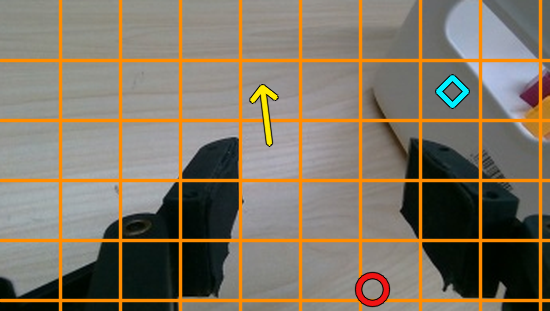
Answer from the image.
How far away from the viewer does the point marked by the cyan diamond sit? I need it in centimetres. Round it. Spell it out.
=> nineteen centimetres
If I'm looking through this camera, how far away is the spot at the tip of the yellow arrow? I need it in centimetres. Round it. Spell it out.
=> twenty-five centimetres
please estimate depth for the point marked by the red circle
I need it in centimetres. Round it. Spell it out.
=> nineteen centimetres
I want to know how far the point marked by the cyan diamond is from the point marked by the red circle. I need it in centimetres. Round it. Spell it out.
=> twelve centimetres
